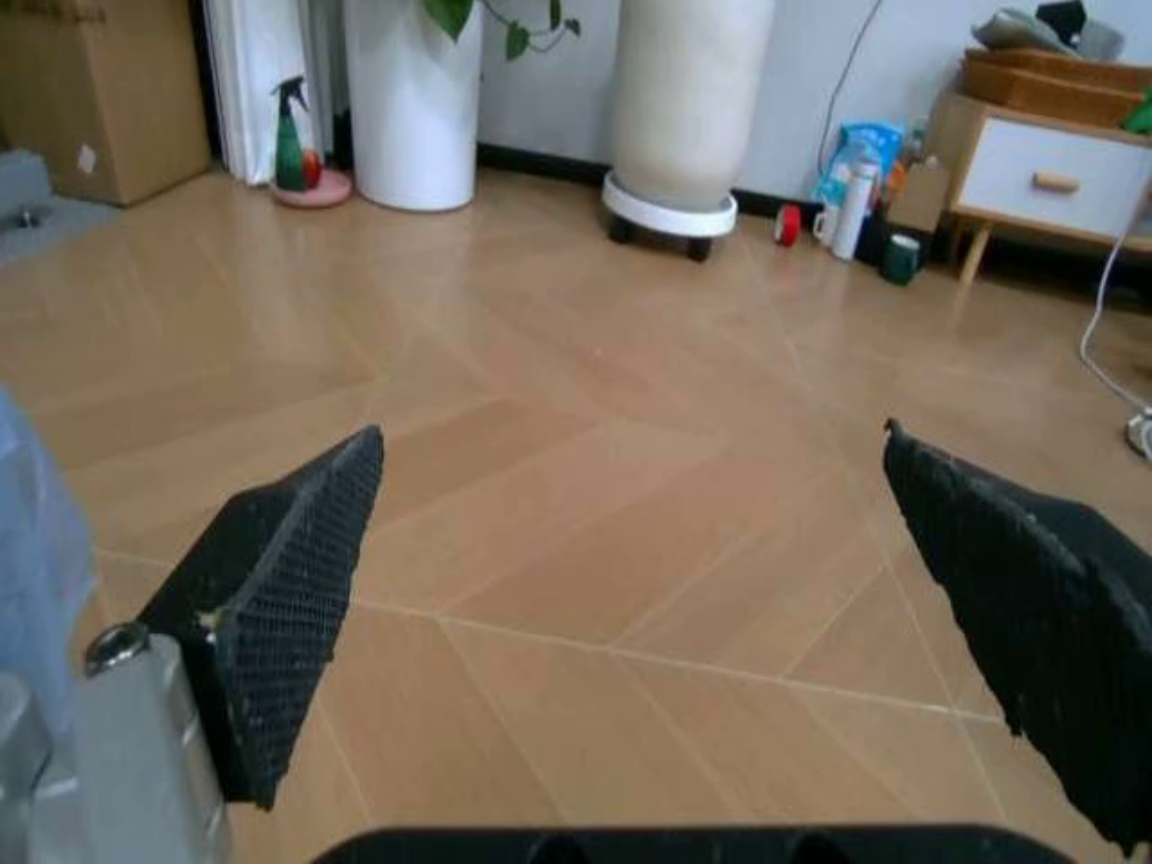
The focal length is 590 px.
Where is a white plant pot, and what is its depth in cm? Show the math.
Pixel: (414, 80)
Edges: (351, 105), (477, 105)
Size in the image = 477 - 351 = 126 px
Real size ≈ 34.6 cm
Distance from the camera = focal length · real size / size in the image = 590 · 34.6 / 126 = 162.0 cm
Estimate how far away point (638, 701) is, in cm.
65.2
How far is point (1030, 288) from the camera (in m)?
1.912
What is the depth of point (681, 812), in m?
0.560
